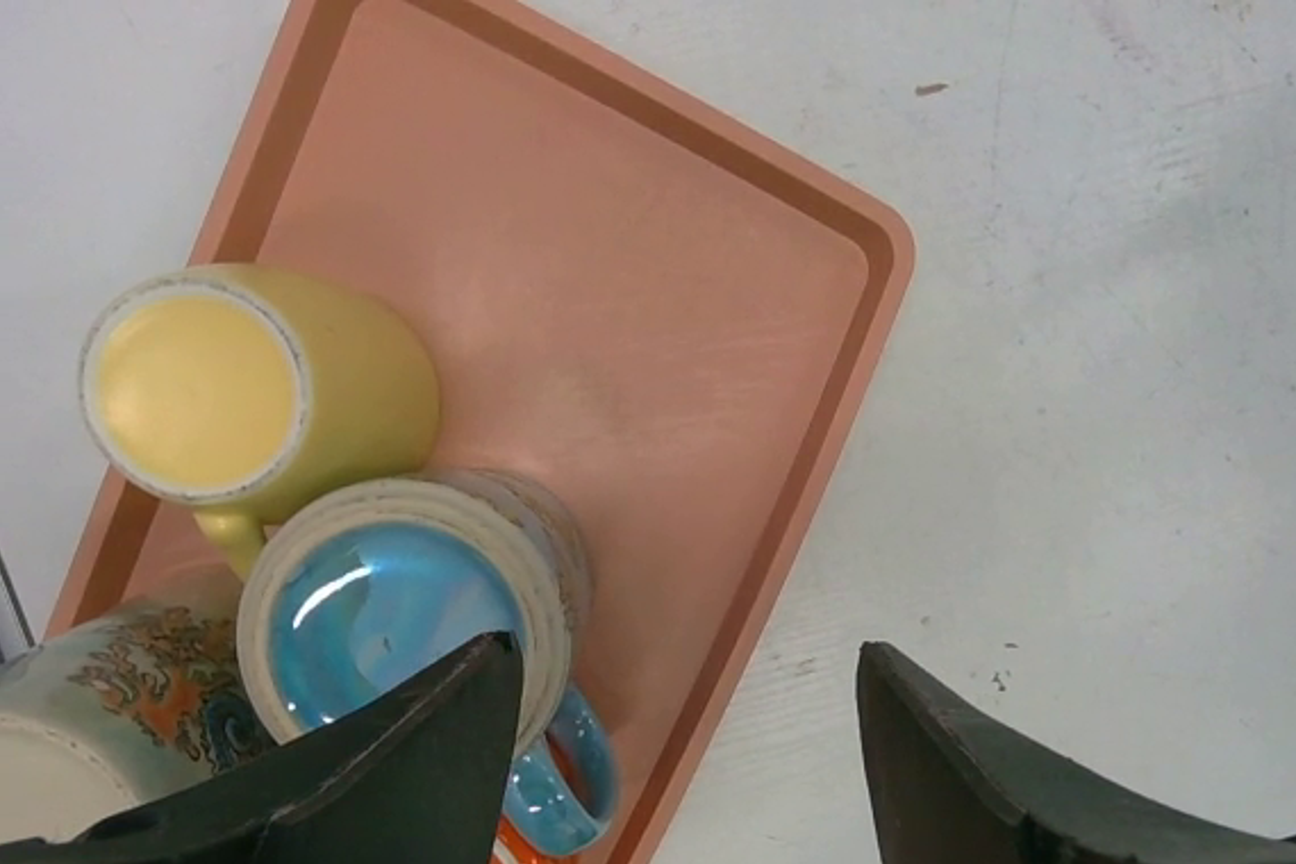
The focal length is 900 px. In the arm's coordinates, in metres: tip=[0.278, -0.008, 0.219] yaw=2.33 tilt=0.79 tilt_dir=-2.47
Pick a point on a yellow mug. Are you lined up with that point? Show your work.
Yellow mug: pixel (246, 387)
Going straight down, the gripper lands at: (665, 550)
Gap right in the image: about -0.107 m
Gap up in the image: about 0.051 m
Image right, in the arm's axes = (cos(yaw), sin(yaw)) = (cos(2.33), sin(2.33)) = (-0.688, 0.725)
Image up, in the arm's axes = (-sin(yaw), cos(yaw)) = (-0.725, -0.688)
Move = gap right * image right + gap up * image up = -0.107 * (-0.688, 0.725) + 0.051 * (-0.725, -0.688) = (0.037, -0.113) m
Target = tip + move = (0.278, -0.008) + (0.037, -0.113) = (0.315, -0.121) m
Distance to move = sqrt(0.037^2 + (-0.113)^2) = 0.119 m
Lined up (within 0.02 m)? 0.119 >= 0.02, so no
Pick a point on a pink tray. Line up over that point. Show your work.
Pink tray: pixel (651, 301)
Going straight down, the gripper lands at: (665, 550)
Gap right in the image: about -0.005 m
Gap up in the image: about 0.092 m
Image right, in the arm's axes = (cos(yaw), sin(yaw)) = (cos(2.33), sin(2.33)) = (-0.688, 0.725)
Image up, in the arm's axes = (-sin(yaw), cos(yaw)) = (-0.725, -0.688)
Move = gap right * image right + gap up * image up = -0.005 * (-0.688, 0.725) + 0.092 * (-0.725, -0.688) = (-0.063, -0.067) m
Target = tip + move = (0.278, -0.008) + (-0.063, -0.067) = (0.215, -0.075) m
Distance to move = sqrt((-0.063)^2 + (-0.067)^2) = 0.092 m
Lined up already (within 0.02 m)? 0.092 >= 0.02, so no
